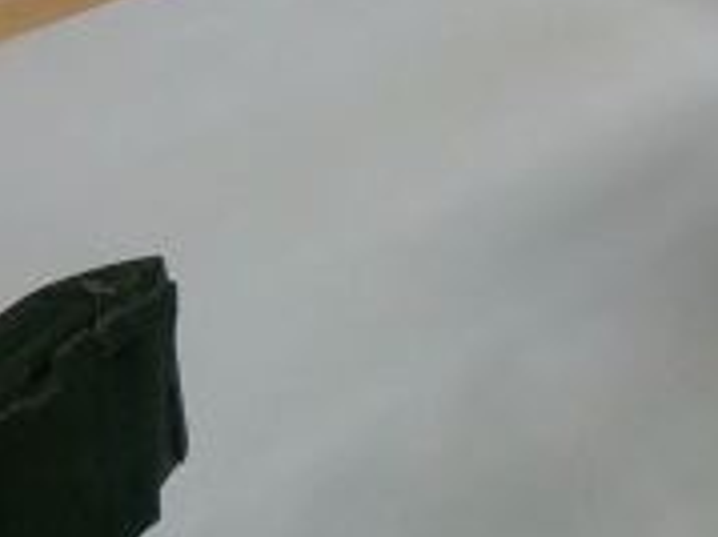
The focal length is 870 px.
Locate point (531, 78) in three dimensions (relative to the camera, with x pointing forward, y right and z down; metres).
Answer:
(0.338, 0.068, -0.075)

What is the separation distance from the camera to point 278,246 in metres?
0.293

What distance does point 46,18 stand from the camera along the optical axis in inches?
17.00

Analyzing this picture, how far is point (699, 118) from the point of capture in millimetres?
312

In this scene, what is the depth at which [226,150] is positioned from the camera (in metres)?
0.327

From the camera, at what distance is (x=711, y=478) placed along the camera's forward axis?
21.8cm

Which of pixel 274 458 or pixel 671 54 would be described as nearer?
pixel 274 458

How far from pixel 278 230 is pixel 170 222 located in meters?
0.037

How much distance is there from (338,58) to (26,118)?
118 millimetres

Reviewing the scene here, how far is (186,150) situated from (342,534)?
0.163m

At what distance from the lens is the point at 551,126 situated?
31.8 centimetres

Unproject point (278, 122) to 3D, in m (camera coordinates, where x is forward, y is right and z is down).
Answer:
(0.336, -0.028, -0.055)

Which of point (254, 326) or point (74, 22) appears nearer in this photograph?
point (254, 326)

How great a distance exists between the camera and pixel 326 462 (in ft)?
0.778

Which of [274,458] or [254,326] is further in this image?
[254,326]

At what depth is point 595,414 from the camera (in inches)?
9.26

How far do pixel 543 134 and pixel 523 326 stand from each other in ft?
0.296

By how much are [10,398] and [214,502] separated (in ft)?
0.562

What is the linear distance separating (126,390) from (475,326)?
18.6 cm

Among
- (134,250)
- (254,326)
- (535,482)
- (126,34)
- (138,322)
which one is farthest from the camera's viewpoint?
(126,34)

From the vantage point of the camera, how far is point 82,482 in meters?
0.077

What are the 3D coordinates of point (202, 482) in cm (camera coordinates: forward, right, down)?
(23.8, -3.9, 5.6)

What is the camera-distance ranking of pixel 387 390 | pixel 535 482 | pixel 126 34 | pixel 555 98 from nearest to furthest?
pixel 535 482
pixel 387 390
pixel 555 98
pixel 126 34
